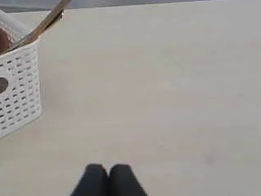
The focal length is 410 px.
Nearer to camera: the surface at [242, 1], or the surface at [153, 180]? surface at [153, 180]
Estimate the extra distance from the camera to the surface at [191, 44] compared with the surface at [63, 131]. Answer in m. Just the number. 0.135
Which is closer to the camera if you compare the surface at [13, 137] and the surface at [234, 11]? surface at [13, 137]
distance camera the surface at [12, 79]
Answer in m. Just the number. 0.381
